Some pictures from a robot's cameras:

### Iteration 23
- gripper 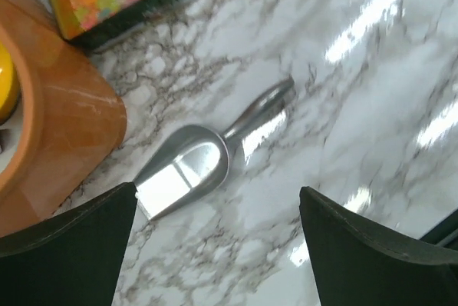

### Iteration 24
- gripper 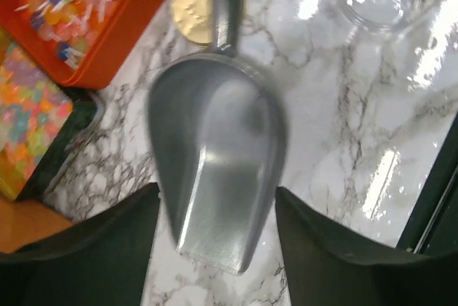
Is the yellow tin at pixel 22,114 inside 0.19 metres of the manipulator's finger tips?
No.
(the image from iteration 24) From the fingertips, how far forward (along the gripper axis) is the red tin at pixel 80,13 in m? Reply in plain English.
The forward distance from the fingertips along the gripper's axis to the red tin at pixel 80,13 is 0.293 metres.
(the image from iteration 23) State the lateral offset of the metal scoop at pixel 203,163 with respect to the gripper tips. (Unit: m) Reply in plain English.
The lateral offset of the metal scoop at pixel 203,163 from the gripper fingertips is 0.022 metres to the left.
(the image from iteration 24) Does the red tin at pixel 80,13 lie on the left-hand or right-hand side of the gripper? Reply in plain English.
The red tin at pixel 80,13 lies to the gripper's left.
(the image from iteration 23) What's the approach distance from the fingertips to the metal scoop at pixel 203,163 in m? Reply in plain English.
The along-axis distance from the fingertips to the metal scoop at pixel 203,163 works out to 0.137 metres.
